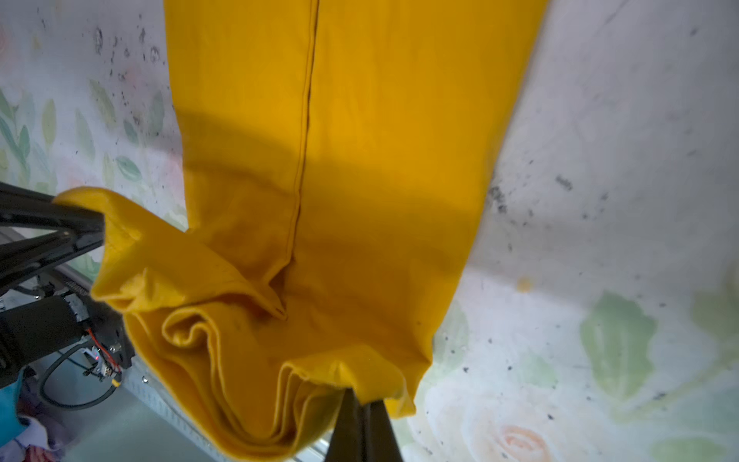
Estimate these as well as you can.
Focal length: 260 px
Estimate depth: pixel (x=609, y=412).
0.130 metres
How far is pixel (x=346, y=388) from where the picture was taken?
0.087 metres
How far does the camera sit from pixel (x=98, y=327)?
0.322 metres
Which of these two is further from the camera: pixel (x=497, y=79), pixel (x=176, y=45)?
Pixel (x=176, y=45)
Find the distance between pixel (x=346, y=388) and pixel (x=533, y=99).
0.133 metres
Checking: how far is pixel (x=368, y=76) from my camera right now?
0.133 metres
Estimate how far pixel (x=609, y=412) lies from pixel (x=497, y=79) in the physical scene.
0.162 metres
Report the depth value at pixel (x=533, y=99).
0.112 metres
